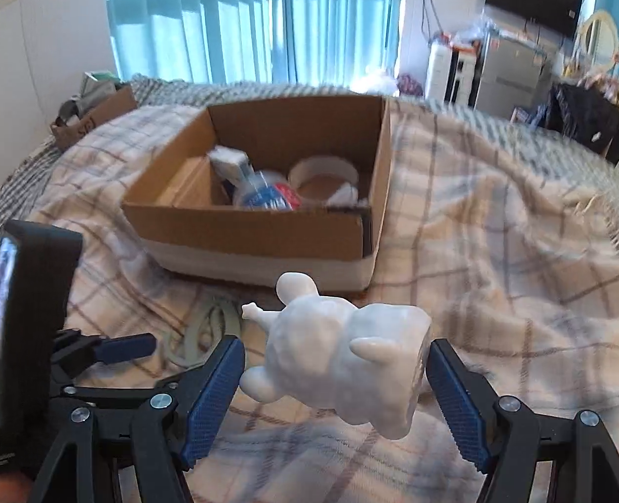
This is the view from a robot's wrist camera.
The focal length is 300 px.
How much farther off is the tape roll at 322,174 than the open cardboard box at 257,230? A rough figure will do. 16cm.
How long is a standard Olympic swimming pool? A standard Olympic swimming pool is 50 metres long.
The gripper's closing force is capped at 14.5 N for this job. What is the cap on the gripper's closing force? 14.5 N
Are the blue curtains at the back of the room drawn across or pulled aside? The blue curtains are drawn across, with light glowing through them.
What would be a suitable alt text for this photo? A robotic gripper holds a white figurine above a rumpled blanket in a lived-in room.
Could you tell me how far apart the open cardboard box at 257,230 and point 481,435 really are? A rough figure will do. 18cm.
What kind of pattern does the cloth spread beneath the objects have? The cloth has a plaid pattern of crossing lines.
